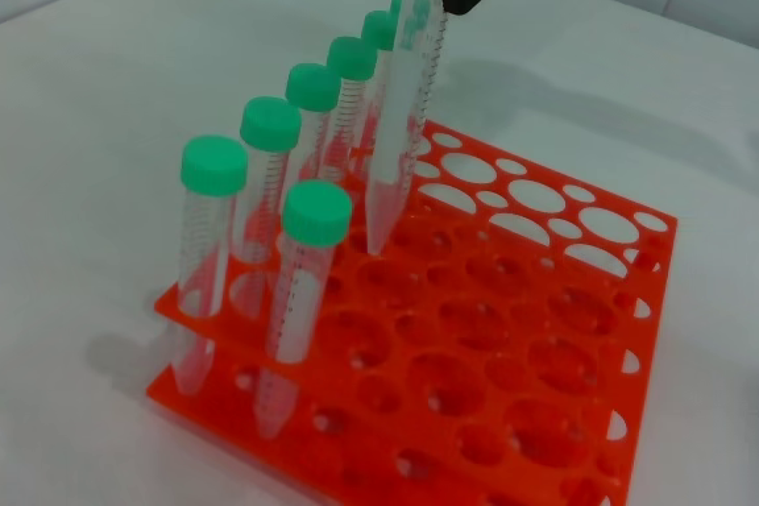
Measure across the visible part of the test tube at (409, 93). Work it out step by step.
True span ≈ 1.7 cm
Opposite edges: (385, 89), (428, 97)
Span in the image = √((428 - 385)² + (97 - 89)²) = 44 px
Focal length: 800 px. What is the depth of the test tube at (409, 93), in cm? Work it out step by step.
Distance from the camera = focal length × true span / span in the image = 800 × 1.7 / 44 = 30.9 cm
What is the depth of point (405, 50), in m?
0.311
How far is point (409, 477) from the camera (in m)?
0.301
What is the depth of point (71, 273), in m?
0.361
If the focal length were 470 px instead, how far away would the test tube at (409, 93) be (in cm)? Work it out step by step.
Distance from the camera = focal length × true span / span in the image = 470 × 1.7 / 44 = 18.2 cm
